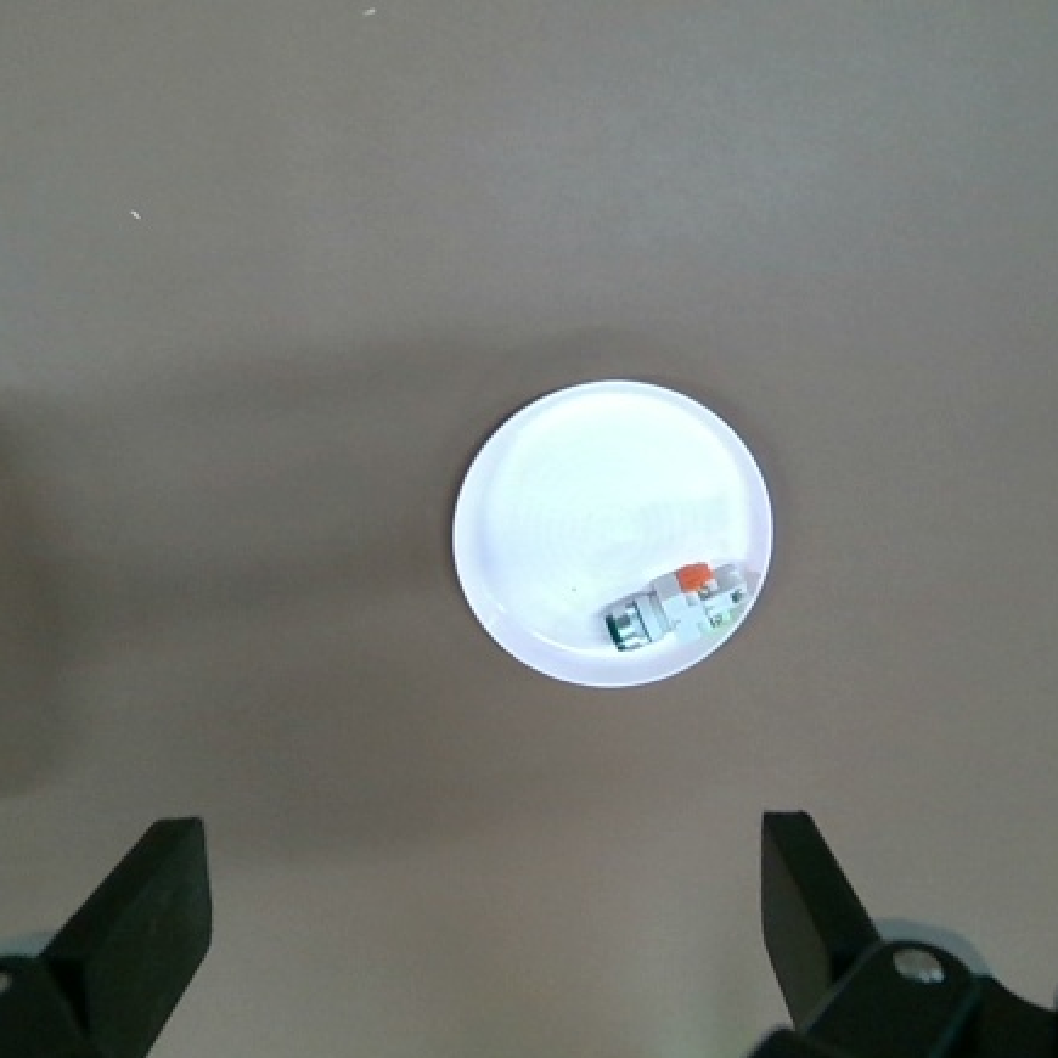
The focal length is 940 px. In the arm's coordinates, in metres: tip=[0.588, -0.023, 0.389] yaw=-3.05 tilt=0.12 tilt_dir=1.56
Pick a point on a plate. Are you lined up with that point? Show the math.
Plate: at (616, 485)
Where the gripper would land: (530, 435)
Offset right in the picture ≈ 0.049 m
Offset up in the picture ≈ -0.031 m
Picture right, in the arm's axes = (cos(yaw), sin(yaw)) = (cos(-3.05), sin(-3.05)) = (-0.996, -0.091)
Picture up, in the arm's axes = (-sin(yaw), cos(yaw)) = (0.091, -0.996)
Move = offset right × picture right + offset up × picture up = 0.049 × (-0.996, -0.091) + (-0.031) × (0.091, -0.996) = (-0.052, 0.026) m
New position = tip + move = (0.588, -0.023) + (-0.052, 0.026) = (0.536, 0.003) m
Length of the move = √((-0.052)² + 0.026²) = 0.058 m
Lined up (within 0.02 m)? 0.058 ≥ 0.02, so no
